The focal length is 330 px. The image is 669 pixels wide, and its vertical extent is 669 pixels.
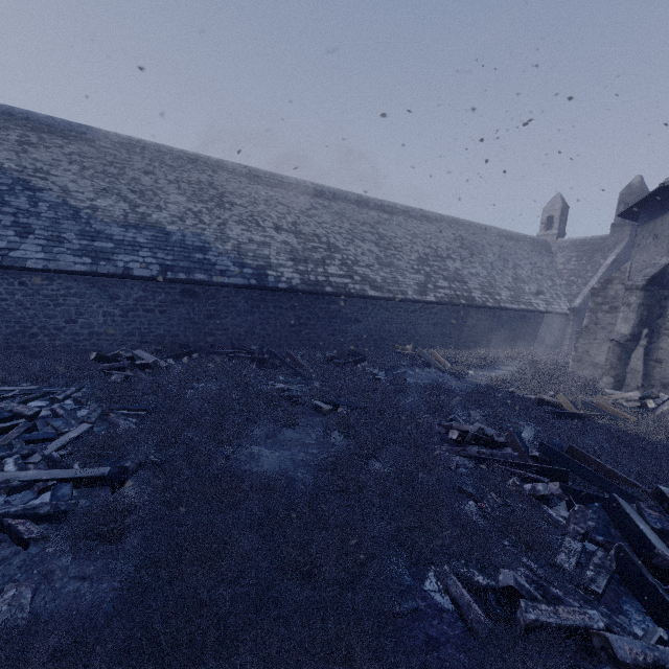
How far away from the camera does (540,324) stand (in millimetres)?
21219

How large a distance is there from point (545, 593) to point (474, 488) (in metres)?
1.80

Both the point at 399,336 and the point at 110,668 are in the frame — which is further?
the point at 399,336

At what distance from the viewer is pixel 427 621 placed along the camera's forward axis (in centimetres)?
317

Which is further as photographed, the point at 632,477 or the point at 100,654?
the point at 632,477

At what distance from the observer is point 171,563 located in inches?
120

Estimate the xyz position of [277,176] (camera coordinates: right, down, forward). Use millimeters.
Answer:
(-3188, -8862, 18719)

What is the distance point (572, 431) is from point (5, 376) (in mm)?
13060

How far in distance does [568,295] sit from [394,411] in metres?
22.2

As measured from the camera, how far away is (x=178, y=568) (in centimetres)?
303

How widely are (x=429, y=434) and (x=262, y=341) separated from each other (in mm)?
8143

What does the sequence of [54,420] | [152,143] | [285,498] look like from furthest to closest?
[152,143], [54,420], [285,498]

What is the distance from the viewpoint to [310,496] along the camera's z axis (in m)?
4.85

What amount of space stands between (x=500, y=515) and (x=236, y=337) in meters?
10.5

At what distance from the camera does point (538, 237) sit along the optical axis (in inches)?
1163

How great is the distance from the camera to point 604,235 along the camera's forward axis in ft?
86.1

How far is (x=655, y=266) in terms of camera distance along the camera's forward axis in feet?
36.2

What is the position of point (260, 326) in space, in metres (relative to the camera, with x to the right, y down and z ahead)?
(-2.91, -0.31, 13.20)

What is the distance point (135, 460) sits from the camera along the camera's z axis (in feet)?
16.3

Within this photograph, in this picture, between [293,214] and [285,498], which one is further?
[293,214]

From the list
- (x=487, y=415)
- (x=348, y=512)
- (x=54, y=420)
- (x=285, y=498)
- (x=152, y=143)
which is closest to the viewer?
(x=348, y=512)

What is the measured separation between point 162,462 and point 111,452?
73cm

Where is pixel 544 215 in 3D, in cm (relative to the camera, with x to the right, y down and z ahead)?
(1904, -1078, 3039)
